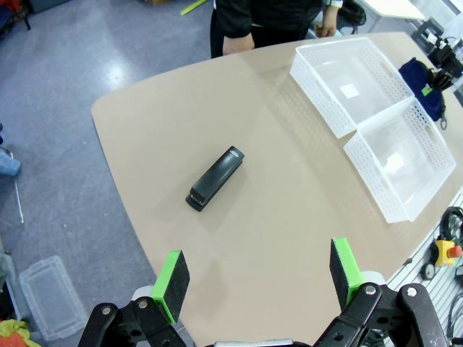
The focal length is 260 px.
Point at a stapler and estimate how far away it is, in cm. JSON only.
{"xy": [215, 178], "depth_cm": 39.4}
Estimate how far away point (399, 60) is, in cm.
72.1
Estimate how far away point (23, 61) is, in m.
1.49
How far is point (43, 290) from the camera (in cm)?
102.8
